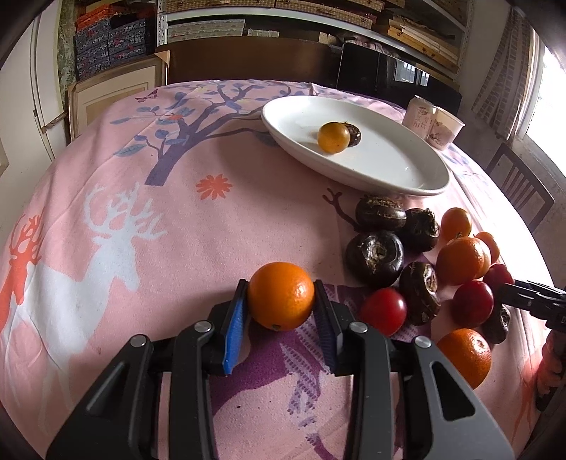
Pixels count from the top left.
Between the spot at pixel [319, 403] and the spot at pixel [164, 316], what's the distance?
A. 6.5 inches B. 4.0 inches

B. 4.0 inches

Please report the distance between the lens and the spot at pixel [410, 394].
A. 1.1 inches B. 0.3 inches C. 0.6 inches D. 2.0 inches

D. 2.0 inches

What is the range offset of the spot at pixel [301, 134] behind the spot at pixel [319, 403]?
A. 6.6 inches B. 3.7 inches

A. 6.6 inches

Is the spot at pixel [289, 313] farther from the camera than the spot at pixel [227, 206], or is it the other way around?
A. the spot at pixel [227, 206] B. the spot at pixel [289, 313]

A. the spot at pixel [227, 206]

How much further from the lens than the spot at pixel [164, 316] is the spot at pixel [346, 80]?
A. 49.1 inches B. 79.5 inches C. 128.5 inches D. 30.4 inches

D. 30.4 inches

